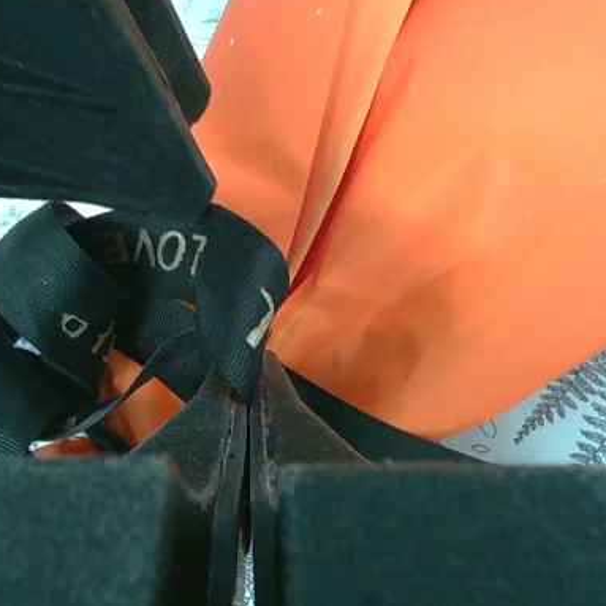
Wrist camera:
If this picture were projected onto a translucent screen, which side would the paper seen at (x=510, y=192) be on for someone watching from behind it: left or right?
left

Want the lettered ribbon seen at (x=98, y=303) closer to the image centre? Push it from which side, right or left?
left

